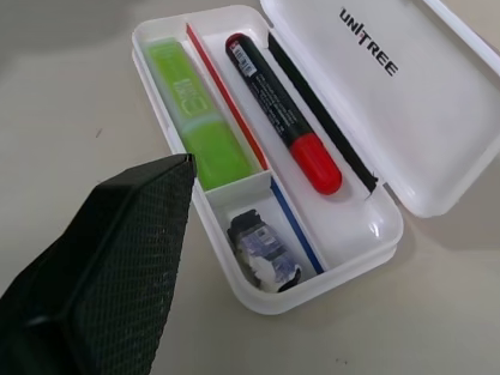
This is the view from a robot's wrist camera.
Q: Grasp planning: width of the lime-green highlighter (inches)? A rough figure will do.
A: 1 in
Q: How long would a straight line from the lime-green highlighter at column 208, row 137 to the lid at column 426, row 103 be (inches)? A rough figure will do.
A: 4 in
